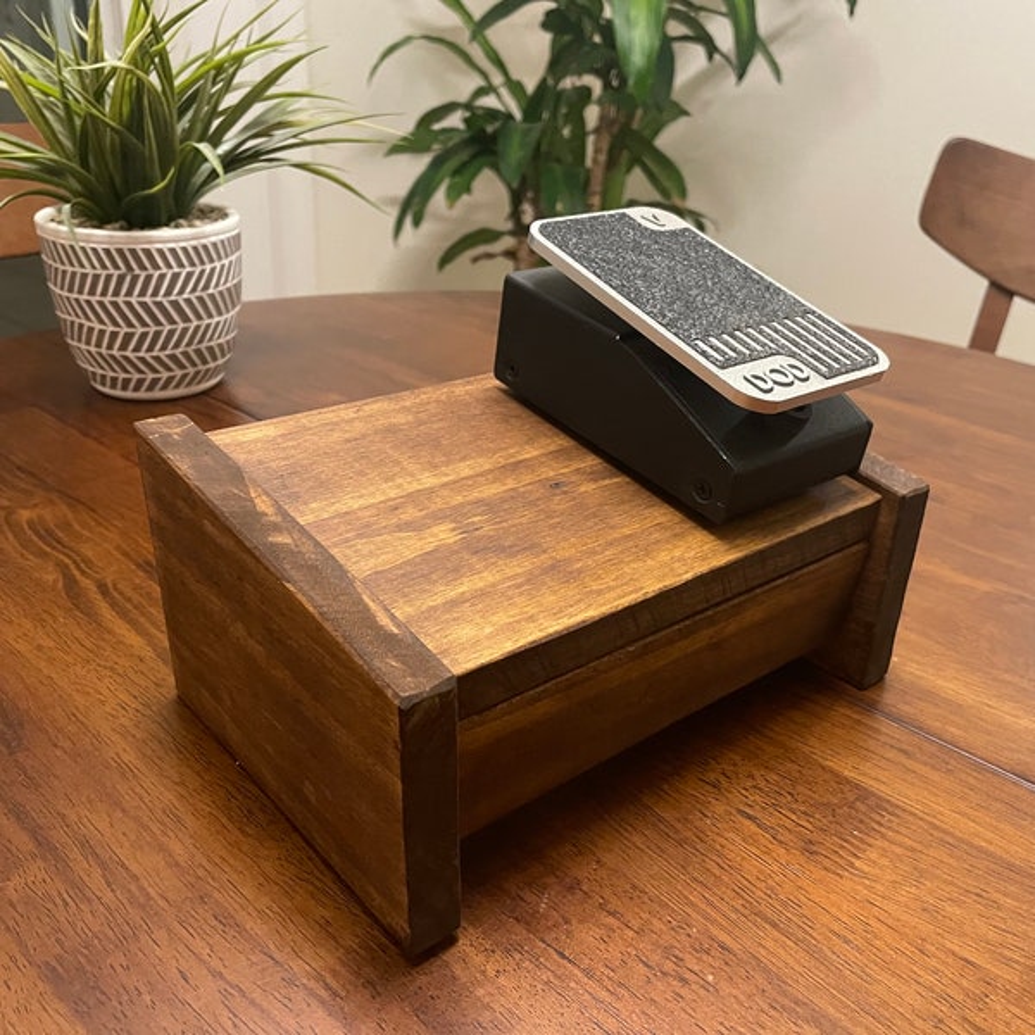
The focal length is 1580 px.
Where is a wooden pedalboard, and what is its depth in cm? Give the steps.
Pixel: (476, 611)
Endpoints: (173, 632), (904, 583)
Apparent span = √((904 - 173)² + (632 - 583)²) = 733 px
Real span ≈ 28.1 cm
Distance = focal length · real span / apparent span = 1580 · 28.1 / 733 = 60.6 cm
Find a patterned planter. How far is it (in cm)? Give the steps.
Pixel: (145, 302)
Endpoints: (43, 261), (233, 337)
Apparent span = √((233 - 43)² + (337 - 261)²) = 205 px
Real span ≈ 12.0 cm
Distance = focal length · real span / apparent span = 1580 · 12.0 / 205 = 92.5 cm
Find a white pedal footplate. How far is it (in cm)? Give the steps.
Pixel: (709, 307)
Endpoints: (537, 221), (858, 387)
Apparent span = √((858 - 537)² + (387 - 221)²) = 361 px
Real span ≈ 15.2 cm
Distance = focal length · real span / apparent span = 1580 · 15.2 / 361 = 66.5 cm
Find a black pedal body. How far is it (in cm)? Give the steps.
Pixel: (661, 406)
Endpoints: (499, 326), (851, 471)
Apparent span = √((851 - 499)² + (471 - 326)²) = 381 px
Real span ≈ 15.9 cm
Distance = focal length · real span / apparent span = 1580 · 15.9 / 381 = 65.9 cm
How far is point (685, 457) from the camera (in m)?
0.640
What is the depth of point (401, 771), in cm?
53.4
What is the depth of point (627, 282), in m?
0.667
